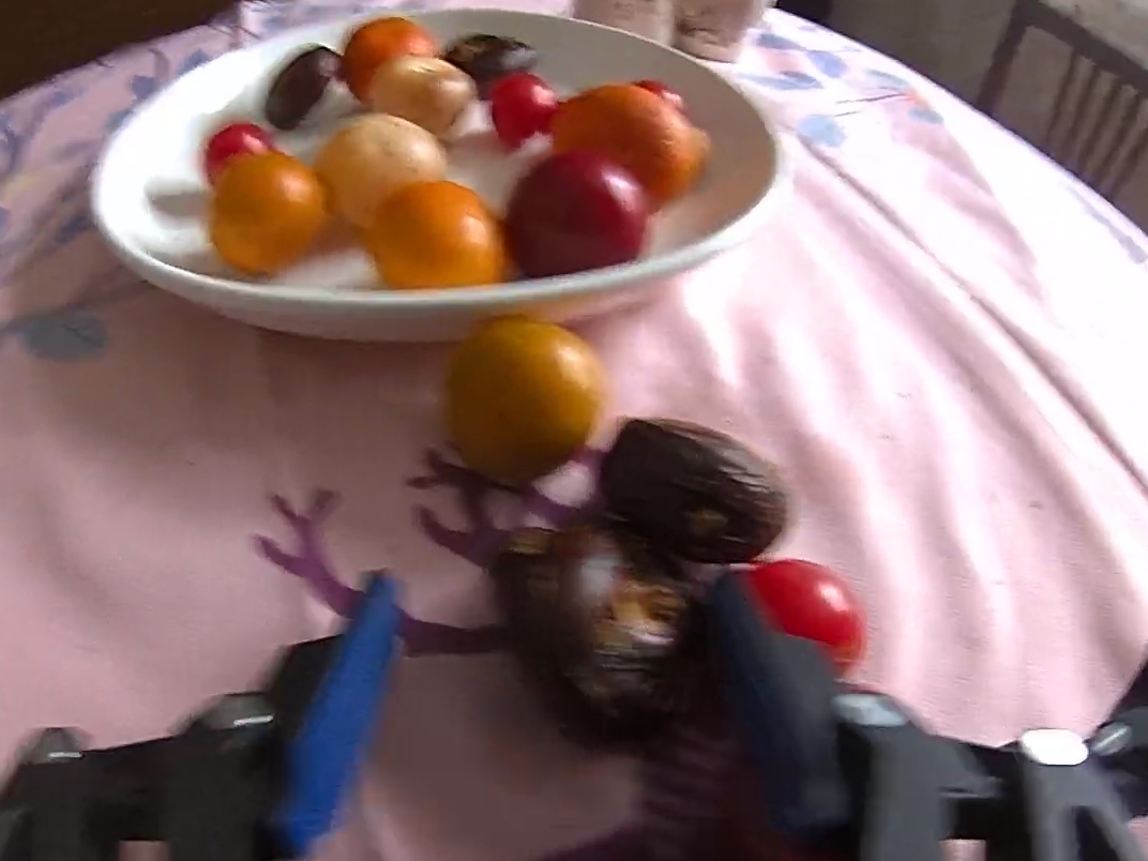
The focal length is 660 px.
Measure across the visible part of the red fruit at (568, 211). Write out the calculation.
Real span ≈ 3.9 cm
Endpoints: (504, 223), (645, 198)
Span in the image = √((645 - 504)² + (223 - 198)²) = 143 px
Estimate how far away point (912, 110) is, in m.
0.329
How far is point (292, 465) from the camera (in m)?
0.153
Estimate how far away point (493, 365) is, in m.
0.137
